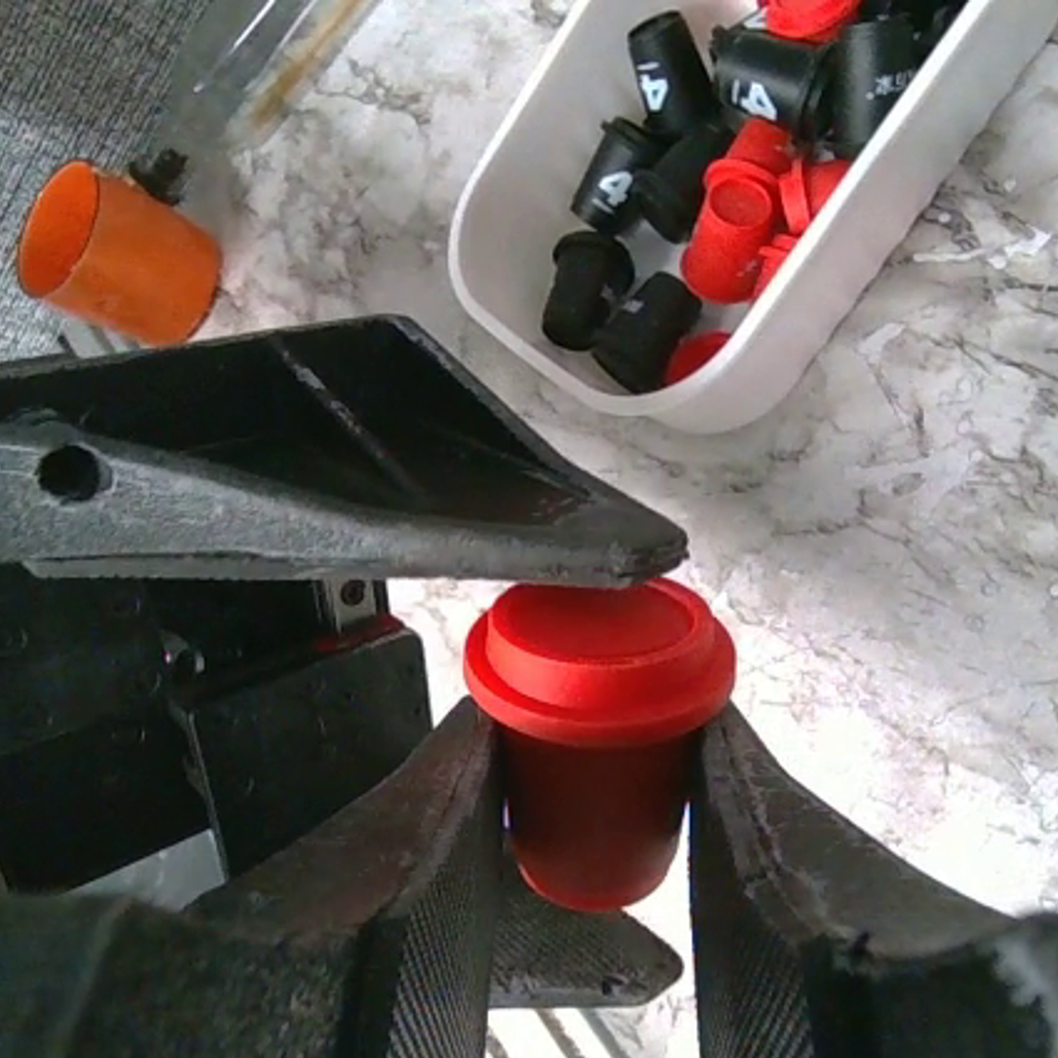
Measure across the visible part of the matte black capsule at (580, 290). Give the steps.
Real size ≈ 4.8 cm
Opposite edges: (554, 342), (607, 238)
Apparent size = sqrt((607 - 554)^2 + (342 - 238)^2) = 117 px
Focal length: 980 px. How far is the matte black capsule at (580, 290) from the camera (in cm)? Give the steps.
Depth = focal length * real size / apparent size = 980 * 4.8 / 117 = 40.2 cm
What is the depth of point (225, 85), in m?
0.637
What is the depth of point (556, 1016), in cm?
38.8
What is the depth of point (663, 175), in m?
0.390
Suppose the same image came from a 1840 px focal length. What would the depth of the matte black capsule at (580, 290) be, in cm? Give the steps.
Depth = focal length * real size / apparent size = 1840 * 4.8 / 117 = 75.5 cm
